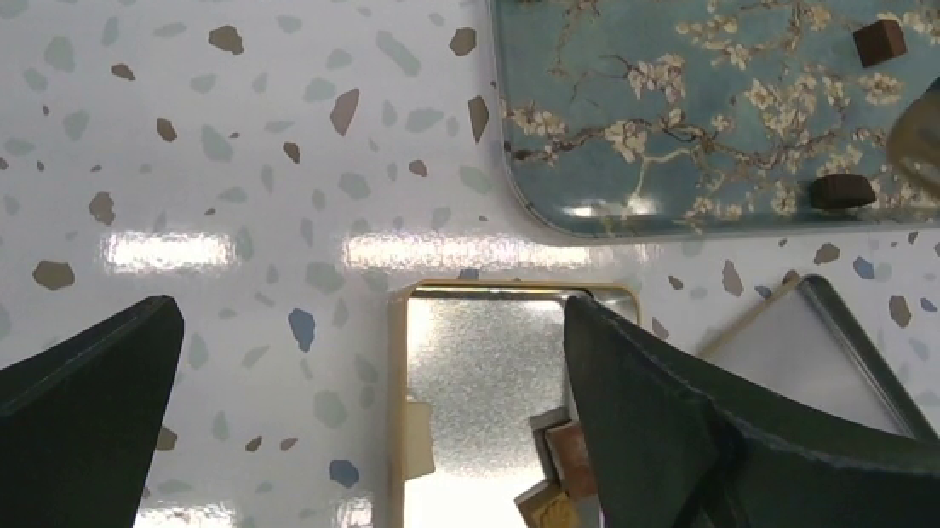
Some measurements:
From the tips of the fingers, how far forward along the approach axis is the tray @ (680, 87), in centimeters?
22.5 cm

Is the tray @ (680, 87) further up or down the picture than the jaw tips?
up

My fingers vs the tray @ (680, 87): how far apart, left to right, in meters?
0.171 m to the right

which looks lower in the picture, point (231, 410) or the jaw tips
point (231, 410)

